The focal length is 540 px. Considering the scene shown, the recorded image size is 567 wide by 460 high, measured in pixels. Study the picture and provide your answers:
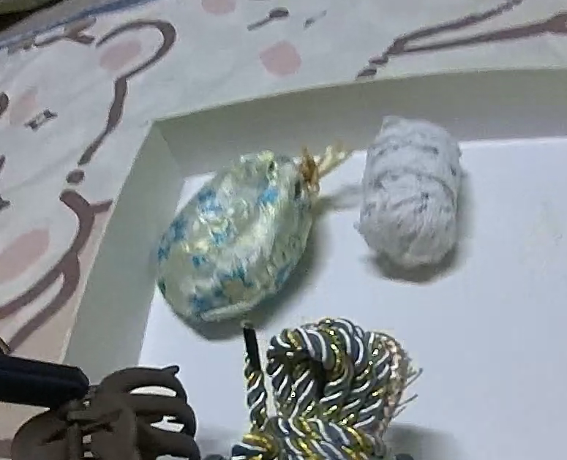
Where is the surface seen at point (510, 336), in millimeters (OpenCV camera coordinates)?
(101, 45, 225)

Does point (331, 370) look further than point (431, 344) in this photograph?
No

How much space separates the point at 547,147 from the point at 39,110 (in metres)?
0.422

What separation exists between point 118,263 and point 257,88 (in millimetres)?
182

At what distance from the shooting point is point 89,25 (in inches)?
21.06

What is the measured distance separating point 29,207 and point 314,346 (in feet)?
1.041

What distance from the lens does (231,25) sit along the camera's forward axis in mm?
466

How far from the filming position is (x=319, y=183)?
0.931 ft

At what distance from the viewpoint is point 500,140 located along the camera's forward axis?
0.981 ft

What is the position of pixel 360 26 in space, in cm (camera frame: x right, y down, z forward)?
(5.9, -16.6, 41.7)

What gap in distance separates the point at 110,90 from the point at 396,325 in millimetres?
334

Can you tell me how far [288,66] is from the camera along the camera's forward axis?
0.404 m

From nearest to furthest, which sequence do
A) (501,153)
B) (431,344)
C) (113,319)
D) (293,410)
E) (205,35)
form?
(293,410) < (431,344) < (113,319) < (501,153) < (205,35)

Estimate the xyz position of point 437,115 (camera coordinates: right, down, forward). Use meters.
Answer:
(0.085, -0.067, 0.298)

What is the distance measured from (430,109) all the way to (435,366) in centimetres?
14.7

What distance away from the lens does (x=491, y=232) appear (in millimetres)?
262

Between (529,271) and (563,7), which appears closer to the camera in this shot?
(529,271)

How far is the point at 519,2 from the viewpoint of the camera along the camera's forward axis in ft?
1.280

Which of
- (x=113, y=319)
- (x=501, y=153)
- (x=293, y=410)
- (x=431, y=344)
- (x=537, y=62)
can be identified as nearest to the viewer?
(x=293, y=410)

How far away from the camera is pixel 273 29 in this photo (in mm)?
446

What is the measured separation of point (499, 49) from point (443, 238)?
0.648 feet

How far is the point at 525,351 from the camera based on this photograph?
0.716 feet
